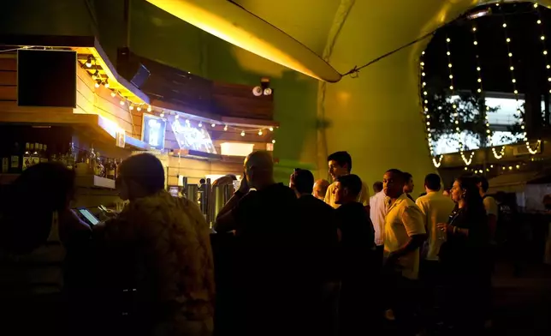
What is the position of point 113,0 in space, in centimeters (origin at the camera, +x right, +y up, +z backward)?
(-216, 223, -743)

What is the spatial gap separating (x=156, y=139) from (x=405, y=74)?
14.2ft

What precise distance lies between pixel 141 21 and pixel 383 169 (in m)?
4.32

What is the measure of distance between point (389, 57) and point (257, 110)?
7.66 ft

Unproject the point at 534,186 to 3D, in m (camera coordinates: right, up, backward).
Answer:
(7.99, -0.57, -17.19)

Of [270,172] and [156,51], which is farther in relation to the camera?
[156,51]

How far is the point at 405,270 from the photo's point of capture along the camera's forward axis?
16.2 feet

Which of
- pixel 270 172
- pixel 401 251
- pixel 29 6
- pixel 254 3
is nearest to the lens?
pixel 270 172

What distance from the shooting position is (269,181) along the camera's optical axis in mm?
3062

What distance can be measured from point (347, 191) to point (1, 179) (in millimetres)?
2588

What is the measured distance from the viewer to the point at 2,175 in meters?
4.19

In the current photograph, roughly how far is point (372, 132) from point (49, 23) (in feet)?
16.3

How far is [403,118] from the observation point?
9.02 metres

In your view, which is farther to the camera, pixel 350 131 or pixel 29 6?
pixel 350 131

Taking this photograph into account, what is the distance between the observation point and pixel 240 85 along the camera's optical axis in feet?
27.3

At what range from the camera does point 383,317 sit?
528cm

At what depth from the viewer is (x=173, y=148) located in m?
7.17

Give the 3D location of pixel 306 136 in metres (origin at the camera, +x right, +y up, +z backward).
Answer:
(0.50, 0.50, -8.98)

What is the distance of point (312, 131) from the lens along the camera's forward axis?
29.5ft

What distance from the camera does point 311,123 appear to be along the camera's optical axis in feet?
29.5

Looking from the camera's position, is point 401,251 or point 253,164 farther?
point 401,251

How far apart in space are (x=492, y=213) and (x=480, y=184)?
0.65m

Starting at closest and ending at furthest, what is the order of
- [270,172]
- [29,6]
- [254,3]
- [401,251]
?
1. [270,172]
2. [401,251]
3. [29,6]
4. [254,3]
